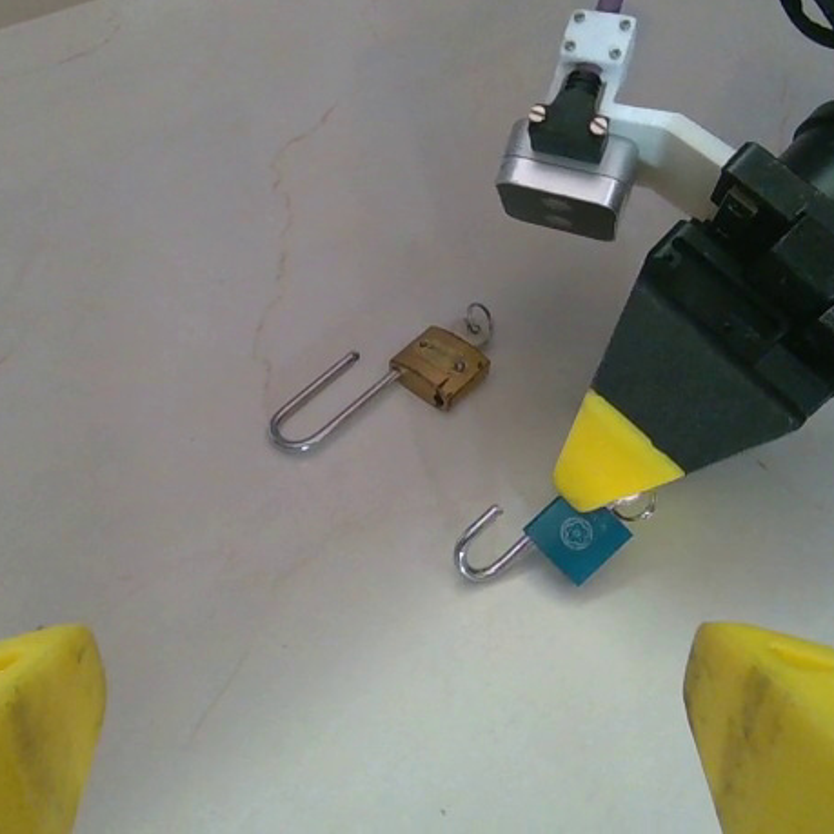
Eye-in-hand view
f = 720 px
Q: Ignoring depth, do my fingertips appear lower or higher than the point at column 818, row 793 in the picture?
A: higher
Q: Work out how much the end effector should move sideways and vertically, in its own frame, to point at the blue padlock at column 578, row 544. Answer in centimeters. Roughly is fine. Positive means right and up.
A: [6, -7]
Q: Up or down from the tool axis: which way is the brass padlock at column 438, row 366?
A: down
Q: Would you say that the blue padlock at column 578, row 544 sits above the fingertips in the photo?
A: yes
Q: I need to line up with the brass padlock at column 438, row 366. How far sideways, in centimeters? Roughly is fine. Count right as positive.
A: 2
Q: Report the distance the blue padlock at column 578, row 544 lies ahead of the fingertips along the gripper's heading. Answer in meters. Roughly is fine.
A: 0.11
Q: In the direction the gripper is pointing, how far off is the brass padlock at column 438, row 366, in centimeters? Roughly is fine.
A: 18
